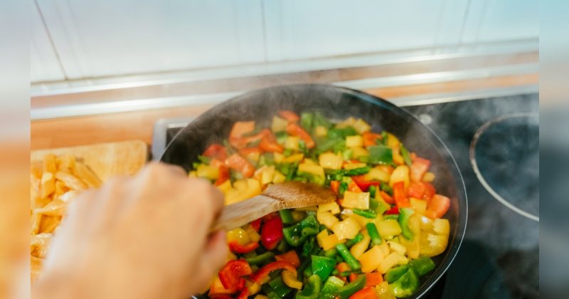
**So how far away from us is the cooktop burner ring seen at (478, 169) in this picture (millimeters)?**
696

**Tell me the distance from the viewpoint to the red bell pepper piece seen at (270, 268). Use millimeters.**
612

**What is the distance between the camera and the wooden spoon seen at (272, 203) (millimeters)?**
568

**Quick one: point (259, 122) or the green bell pepper piece seen at (301, 231), which is farther out from the camera?**
point (259, 122)

